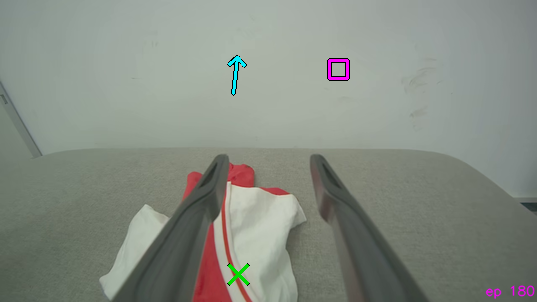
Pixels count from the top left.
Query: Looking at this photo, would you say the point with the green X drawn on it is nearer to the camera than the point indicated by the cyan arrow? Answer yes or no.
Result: Yes.
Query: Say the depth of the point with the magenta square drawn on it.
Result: 554 millimeters.
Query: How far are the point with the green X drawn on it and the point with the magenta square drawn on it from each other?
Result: 547 millimeters.
